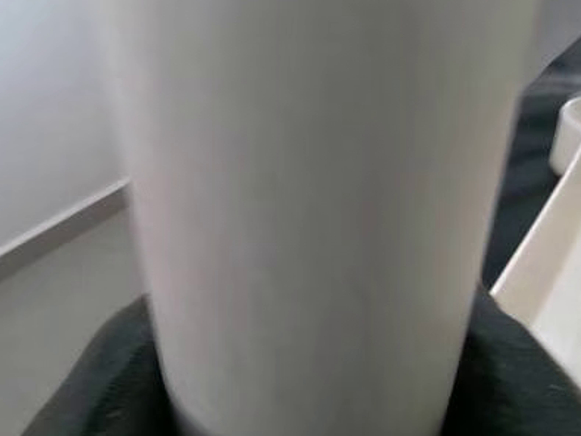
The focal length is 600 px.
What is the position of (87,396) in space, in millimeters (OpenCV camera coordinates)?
(-22, 20, 63)

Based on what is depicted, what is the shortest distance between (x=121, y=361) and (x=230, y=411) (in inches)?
0.60

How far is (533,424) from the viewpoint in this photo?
0.203ft

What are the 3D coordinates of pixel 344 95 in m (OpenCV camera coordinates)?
(0.004, -0.010, 0.049)

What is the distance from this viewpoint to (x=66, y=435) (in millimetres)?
59

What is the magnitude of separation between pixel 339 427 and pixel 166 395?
0.021 m

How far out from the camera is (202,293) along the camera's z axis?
0.183 feet

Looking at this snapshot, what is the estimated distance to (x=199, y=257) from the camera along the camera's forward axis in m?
0.055

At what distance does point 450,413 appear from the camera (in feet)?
0.238

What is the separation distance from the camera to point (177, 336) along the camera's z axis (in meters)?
0.060

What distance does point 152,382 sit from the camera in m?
0.068

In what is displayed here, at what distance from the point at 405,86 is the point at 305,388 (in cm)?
2.9

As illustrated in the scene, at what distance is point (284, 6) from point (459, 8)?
1.4 cm

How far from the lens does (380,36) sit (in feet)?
0.158

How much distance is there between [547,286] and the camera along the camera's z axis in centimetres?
28.9

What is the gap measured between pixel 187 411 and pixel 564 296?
26.2 centimetres

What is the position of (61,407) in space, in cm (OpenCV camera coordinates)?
(-2.5, 2.1, 6.3)

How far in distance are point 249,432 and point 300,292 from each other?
18 mm
